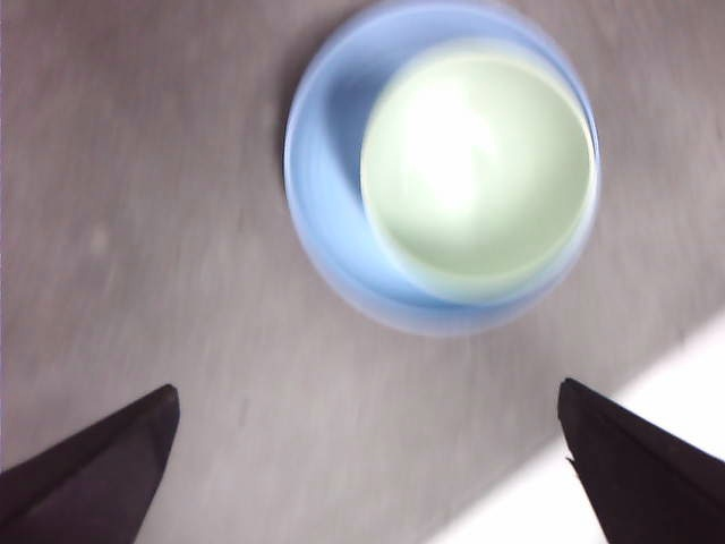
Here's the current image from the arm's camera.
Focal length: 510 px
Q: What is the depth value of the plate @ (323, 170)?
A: about 32 centimetres
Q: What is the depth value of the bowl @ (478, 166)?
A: about 33 centimetres
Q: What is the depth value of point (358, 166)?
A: about 32 centimetres
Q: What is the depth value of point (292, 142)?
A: about 30 centimetres
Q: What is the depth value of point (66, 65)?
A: about 29 centimetres
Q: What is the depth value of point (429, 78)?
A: about 29 centimetres
